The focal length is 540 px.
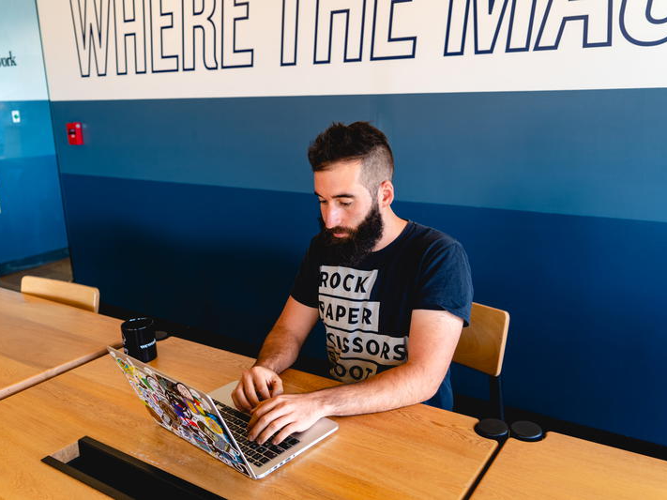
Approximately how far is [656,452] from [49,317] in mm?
2454

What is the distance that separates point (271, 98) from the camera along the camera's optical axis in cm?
282

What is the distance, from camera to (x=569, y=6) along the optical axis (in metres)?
2.03

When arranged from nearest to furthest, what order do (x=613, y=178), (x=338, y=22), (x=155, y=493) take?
(x=155, y=493) → (x=613, y=178) → (x=338, y=22)

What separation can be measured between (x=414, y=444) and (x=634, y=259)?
1484 millimetres

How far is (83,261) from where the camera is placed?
3.95m

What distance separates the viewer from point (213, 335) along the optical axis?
3.41 m

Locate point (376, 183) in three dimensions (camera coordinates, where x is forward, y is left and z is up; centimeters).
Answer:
(154, -12, 19)

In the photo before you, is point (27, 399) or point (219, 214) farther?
point (219, 214)

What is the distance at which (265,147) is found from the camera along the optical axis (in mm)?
2896

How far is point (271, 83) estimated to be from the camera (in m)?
2.81

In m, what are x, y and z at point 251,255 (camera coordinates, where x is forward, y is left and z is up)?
(3.10, 0.47, -0.03)

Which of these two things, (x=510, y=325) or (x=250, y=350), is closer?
(x=510, y=325)

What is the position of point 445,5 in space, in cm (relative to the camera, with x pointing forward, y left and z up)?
(226, -47, 103)

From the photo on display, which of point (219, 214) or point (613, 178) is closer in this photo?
point (613, 178)

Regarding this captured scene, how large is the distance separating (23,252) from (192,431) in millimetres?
4480

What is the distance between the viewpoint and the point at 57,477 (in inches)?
41.1

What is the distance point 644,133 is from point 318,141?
52.3 inches

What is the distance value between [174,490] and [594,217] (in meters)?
1.88

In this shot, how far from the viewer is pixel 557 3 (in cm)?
205

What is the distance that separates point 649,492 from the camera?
3.23 ft

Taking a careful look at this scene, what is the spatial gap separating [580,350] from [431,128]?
1.17 m

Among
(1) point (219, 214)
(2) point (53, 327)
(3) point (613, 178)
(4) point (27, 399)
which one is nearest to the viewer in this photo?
(4) point (27, 399)
